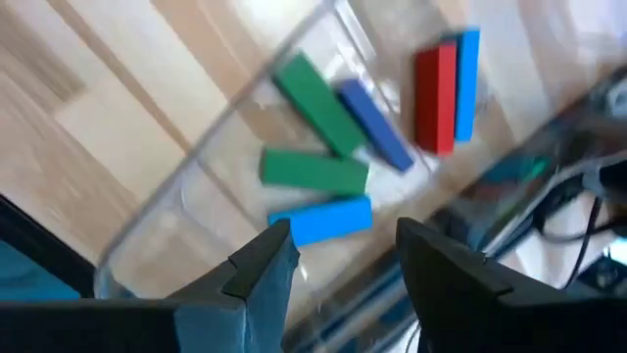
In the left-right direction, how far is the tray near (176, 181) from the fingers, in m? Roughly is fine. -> For the tray near (176, 181): 0.10 m left.
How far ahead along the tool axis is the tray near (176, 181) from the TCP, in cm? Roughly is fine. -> It's 10 cm.
